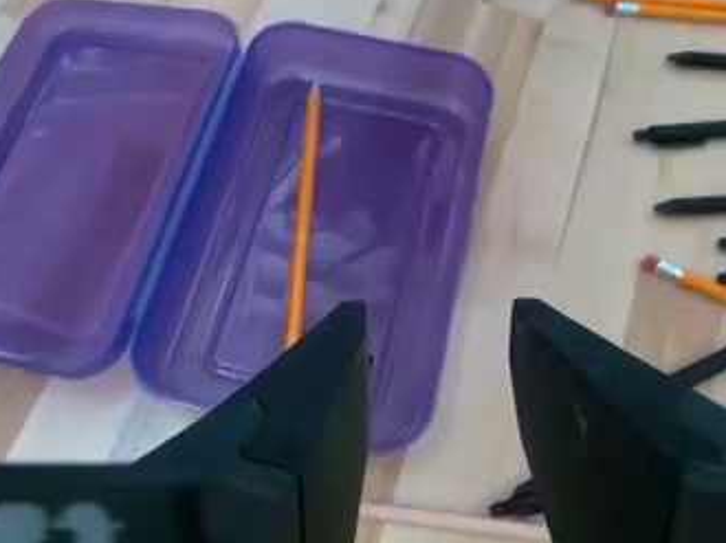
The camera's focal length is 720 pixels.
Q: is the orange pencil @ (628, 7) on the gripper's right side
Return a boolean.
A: True
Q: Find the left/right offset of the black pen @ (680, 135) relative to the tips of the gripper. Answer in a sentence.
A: Laterally, the black pen @ (680, 135) lies away from the gripper tips by 16.4 cm right.
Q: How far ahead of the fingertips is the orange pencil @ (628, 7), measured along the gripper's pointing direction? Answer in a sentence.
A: Projected onto the approach axis, the distance from the fingertips to the orange pencil @ (628, 7) comes to 38.3 cm.
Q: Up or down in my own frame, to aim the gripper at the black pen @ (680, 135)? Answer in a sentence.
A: To aim directly at the black pen @ (680, 135), the end effector must shift, in its own frame, down.
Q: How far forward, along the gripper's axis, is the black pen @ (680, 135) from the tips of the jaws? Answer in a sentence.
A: To be level with the black pen @ (680, 135), the gripper must still advance 31.0 cm.
